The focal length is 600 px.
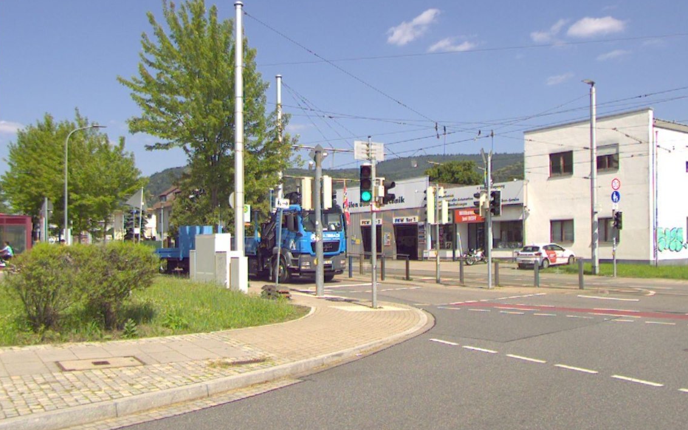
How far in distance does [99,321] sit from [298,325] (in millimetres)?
3095

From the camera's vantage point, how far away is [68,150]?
1566 inches

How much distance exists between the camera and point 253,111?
24.1 metres

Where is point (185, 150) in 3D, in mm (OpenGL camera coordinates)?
(-7093, 2774, -26143)

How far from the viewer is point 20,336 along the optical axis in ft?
24.3

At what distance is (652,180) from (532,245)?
25.6 feet

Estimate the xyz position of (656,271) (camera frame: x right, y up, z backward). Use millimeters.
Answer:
(14674, -2613, -30412)

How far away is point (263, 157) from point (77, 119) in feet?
75.1

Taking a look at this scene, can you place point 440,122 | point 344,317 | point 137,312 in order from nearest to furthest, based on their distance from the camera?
point 137,312 → point 344,317 → point 440,122

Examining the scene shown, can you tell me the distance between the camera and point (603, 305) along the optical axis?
14.9 metres

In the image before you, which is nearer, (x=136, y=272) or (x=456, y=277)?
(x=136, y=272)

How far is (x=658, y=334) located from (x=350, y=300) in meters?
6.02

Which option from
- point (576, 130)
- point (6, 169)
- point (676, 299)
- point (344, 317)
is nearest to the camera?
point (344, 317)

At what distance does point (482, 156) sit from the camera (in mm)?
21241

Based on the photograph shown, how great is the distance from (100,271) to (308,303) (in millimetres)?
5245

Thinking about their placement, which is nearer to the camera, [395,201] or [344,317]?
[344,317]

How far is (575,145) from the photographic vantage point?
40.3 meters

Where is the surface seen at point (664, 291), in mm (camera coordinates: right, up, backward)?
(9760, -2281, -19727)

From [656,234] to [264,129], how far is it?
25953 millimetres

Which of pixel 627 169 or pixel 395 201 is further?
pixel 395 201

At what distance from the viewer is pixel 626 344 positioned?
31.0 ft

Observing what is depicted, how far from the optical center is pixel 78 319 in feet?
27.1

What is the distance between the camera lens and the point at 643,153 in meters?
37.1
